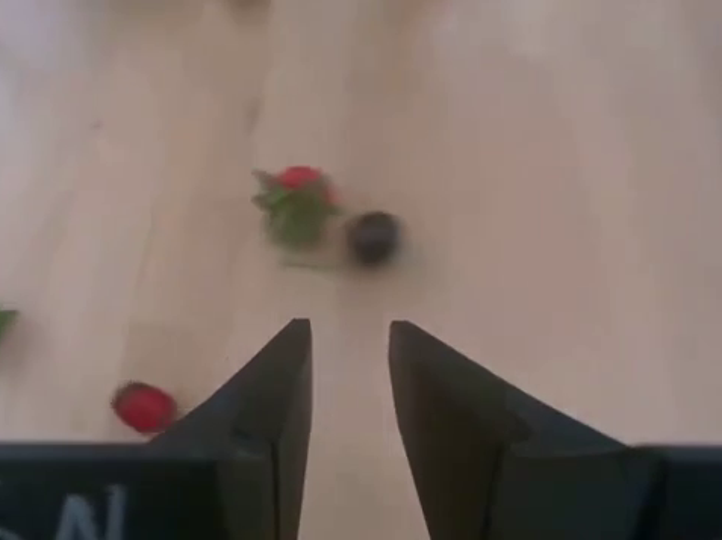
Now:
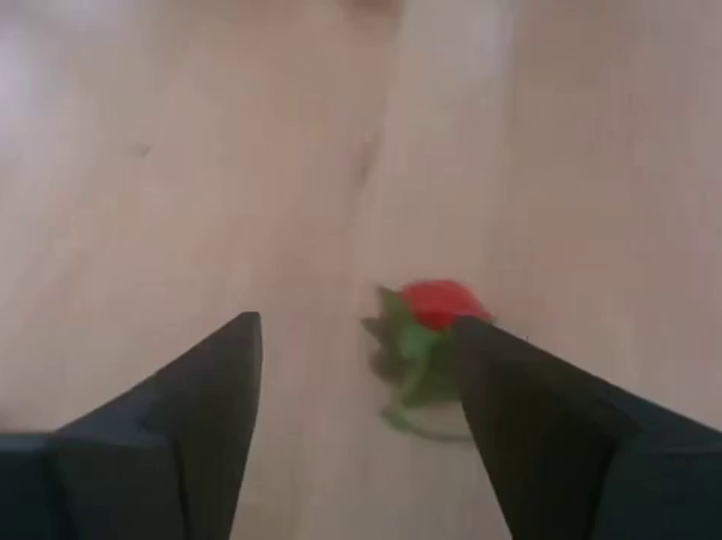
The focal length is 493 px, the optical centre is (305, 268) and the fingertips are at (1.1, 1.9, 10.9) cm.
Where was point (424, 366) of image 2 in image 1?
[286, 214]
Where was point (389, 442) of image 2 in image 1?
[279, 277]
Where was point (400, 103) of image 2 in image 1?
[273, 67]
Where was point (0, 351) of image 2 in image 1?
[20, 264]
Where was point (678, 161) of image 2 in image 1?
[462, 80]
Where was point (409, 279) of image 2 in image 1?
[286, 173]
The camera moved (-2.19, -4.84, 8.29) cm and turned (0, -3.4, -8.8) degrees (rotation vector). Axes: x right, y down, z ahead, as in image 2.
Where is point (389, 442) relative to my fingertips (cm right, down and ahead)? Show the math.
Match in image 1: (279, 277)
Lens distortion: small
With the camera's turn undone = (279, 277) rotated by (0, 3.4, 8.8) degrees = (307, 275)
Shift in y = 275 − 442 = -167 px
Pixels from centre = 275 − 268 = 7 px
Depth = (focal length × move down − pixels from centre × move ahead) / shift = (493 × (-4.84) − 7 × 8.29) / (-167) = (-2386.12 − 58.03) / (-167) = -2444.15 / (-167) = 14.6 cm
Right of the camera = (x − centre x) × depth / focal length = (389 − 305) × 14.6 / 493 = 2.5 cm
Down from the camera = (y − centre y) × depth / focal length = (442 − 268) × 14.6 / 493 = 5.2 cm
From the fingertips = (right, down, depth) − fingertips = (2.5, 5.2, 14.6) − (1.1, 1.9, 10.9) = (1.4, 3.3, 3.7) cm
If I closed now, would that point be between the fingertips? no
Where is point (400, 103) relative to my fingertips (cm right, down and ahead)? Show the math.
Match in image 1: (273, 67)
Lens distortion: small
With the camera's turn undone = (273, 67) rotated by (0, 3.4, 8.8) degrees = (333, 67)
Shift in x = 333 − 400 = -67 px
Pixels from centre = 333 − 305 = 28 px
Depth = (focal length × move right − pixels from centre × move ahead) / shift = (493 × (-2.19) − 28 × 8.29) / (-67) = (-1079.67 − 232.12) / (-67) = -1311.79 / (-67) = 19.6 cm
Right of the camera = (x − centre x) × depth / focal length = (400 − 305) × 19.6 / 493 = 3.8 cm
Down from the camera = (y − centre y) × depth / focal length = (103 − 268) × 19.6 / 493 = -6.6 cm
From the fingertips = (right, down, depth) − fingertips = (3.8, -6.6, 19.6) − (1.1, 1.9, 10.9) = (2.7, -8.5, 8.7) cm
If I closed now, would that point be between the fingertips? no
